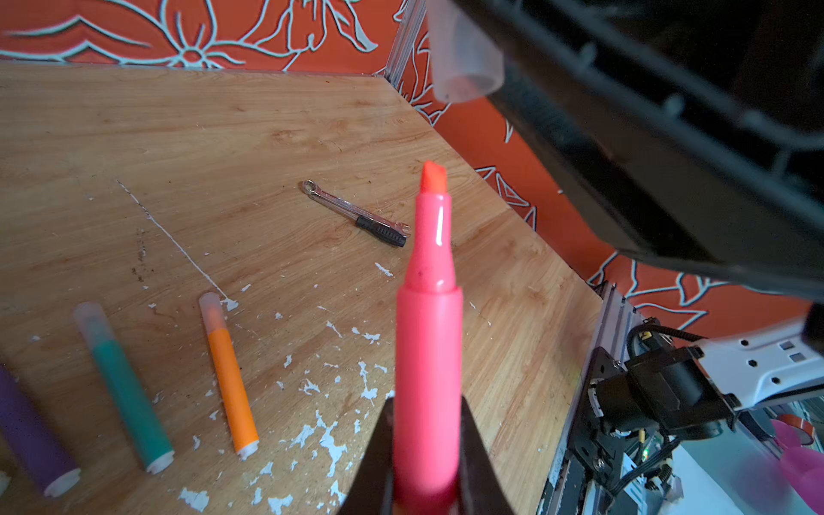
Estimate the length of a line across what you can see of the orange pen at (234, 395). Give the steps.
Physical span: about 13.4 cm
Edges: (208, 292), (249, 455)
Span in pixels = sqrt((249 - 208)^2 + (455 - 292)^2) = 168 px
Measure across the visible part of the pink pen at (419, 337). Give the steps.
Physical span: about 1.4 cm
Edges: (396, 337), (461, 339)
Span in pixels = sqrt((461 - 396)^2 + (339 - 337)^2) = 65 px
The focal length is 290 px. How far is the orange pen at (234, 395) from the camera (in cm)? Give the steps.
Distance from the camera = focal length * physical span / span in pixels = 290 * 13.4 / 168 = 23.1 cm
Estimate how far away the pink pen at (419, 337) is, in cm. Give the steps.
Distance from the camera = focal length * physical span / span in pixels = 290 * 1.4 / 65 = 6.2 cm
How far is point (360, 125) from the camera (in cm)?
56.3
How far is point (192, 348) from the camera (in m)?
0.25
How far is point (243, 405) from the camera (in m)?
0.23
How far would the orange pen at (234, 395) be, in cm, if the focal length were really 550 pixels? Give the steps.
Distance from the camera = focal length * physical span / span in pixels = 550 * 13.4 / 168 = 43.9 cm
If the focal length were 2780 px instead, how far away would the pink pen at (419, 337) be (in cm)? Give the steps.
Distance from the camera = focal length * physical span / span in pixels = 2780 * 1.4 / 65 = 59.9 cm
